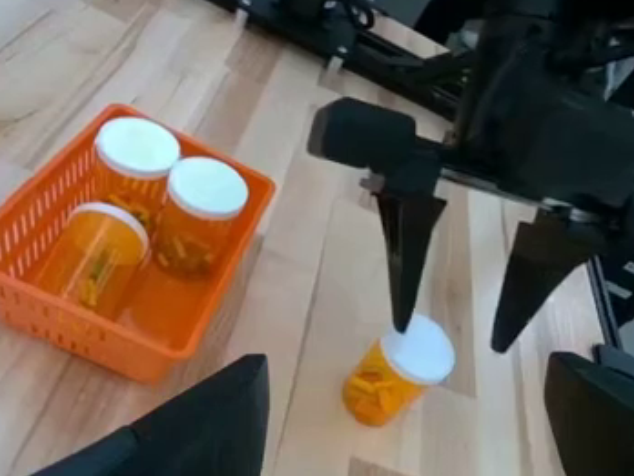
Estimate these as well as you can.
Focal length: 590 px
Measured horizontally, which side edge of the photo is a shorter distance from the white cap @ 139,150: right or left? left
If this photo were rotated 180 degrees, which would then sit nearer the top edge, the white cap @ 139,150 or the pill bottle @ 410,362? the pill bottle
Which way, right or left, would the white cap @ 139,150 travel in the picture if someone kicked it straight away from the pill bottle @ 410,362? left
